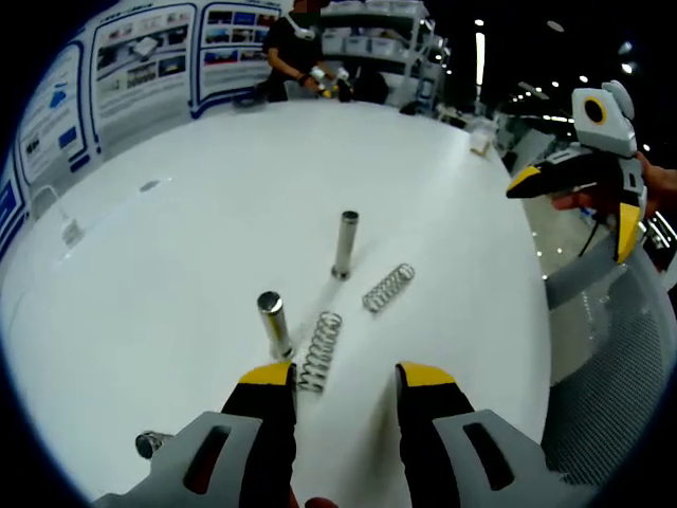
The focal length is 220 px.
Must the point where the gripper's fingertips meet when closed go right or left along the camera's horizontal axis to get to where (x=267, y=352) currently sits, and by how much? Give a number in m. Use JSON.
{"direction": "left", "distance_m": 0.052}

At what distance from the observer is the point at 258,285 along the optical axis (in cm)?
16.6

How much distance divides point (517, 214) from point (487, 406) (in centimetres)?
38.7

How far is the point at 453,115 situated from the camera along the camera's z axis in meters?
3.93

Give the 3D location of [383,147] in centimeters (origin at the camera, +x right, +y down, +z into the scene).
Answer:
(9.2, -25.4, 46.0)

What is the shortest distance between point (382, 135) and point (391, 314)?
553 millimetres

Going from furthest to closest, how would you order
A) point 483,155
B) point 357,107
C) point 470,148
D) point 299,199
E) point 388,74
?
point 388,74 > point 357,107 > point 470,148 > point 483,155 > point 299,199

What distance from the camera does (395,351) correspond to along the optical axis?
14.1 cm

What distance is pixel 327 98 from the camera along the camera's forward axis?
124.3 cm

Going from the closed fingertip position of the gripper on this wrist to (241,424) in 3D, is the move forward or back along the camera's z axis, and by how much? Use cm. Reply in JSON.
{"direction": "back", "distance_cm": 6.3}

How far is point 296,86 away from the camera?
3.479 ft

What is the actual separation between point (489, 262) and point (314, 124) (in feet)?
1.92

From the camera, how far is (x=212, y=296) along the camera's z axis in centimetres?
15.2

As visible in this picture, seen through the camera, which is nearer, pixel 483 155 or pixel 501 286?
pixel 501 286

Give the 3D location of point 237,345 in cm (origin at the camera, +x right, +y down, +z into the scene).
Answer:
(-7.0, 5.7, 12.9)

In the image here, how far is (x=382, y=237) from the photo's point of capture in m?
0.23

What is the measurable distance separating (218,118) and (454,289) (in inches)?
38.60

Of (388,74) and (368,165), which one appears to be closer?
(368,165)

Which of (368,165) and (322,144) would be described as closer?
(368,165)

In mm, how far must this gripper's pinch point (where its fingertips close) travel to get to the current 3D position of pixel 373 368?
26

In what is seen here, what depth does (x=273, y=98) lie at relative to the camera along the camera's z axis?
1.05 m

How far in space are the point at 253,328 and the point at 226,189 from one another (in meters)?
0.21

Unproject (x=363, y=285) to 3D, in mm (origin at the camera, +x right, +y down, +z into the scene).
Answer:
(17, 21, 179)

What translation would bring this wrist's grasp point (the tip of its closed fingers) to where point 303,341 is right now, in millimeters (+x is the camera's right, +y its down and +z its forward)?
(-30, -5, 24)

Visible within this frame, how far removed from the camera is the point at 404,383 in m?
0.08

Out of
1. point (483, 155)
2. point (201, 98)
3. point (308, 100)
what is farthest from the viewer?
point (201, 98)

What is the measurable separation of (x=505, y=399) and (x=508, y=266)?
16.7 centimetres
